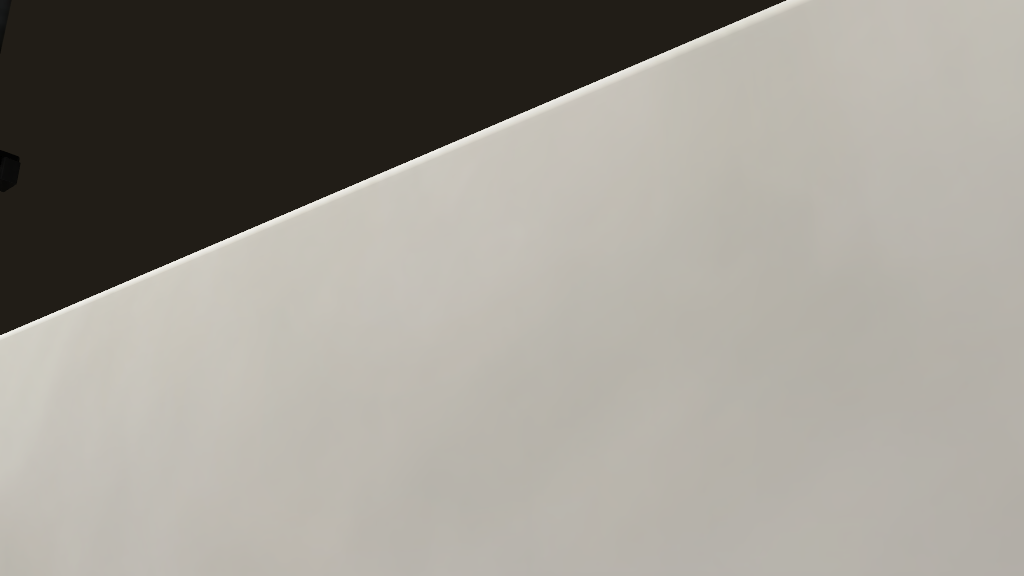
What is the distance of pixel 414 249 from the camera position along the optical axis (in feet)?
1.53

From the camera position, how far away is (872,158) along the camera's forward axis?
1.066 feet

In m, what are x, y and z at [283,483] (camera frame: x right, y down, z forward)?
(-0.118, 0.101, 0.483)

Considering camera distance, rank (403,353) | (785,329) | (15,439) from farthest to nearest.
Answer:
(15,439) → (403,353) → (785,329)

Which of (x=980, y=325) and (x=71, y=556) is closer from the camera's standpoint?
(x=980, y=325)

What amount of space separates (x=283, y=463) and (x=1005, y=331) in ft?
1.14

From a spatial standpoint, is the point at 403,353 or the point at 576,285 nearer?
the point at 576,285

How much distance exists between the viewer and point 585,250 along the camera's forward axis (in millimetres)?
396

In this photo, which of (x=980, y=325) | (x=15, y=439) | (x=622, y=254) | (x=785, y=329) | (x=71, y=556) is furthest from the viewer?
(x=15, y=439)

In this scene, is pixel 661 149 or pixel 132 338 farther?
pixel 132 338

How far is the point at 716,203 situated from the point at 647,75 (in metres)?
0.07

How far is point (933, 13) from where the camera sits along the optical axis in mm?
325

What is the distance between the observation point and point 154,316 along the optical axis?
61.3 cm

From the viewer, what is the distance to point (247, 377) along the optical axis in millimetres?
528

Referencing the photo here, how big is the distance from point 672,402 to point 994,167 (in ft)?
0.44

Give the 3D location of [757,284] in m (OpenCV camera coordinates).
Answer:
(0.089, -0.001, 0.340)

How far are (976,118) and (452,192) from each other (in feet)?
0.78

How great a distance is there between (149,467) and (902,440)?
0.44 m

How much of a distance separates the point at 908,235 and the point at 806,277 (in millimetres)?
36

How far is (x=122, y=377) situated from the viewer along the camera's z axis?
24.36 inches

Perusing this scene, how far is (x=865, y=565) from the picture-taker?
29.1 cm

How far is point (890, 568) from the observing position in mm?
286

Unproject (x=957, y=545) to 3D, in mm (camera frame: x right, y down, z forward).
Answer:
(132, 76, 276)
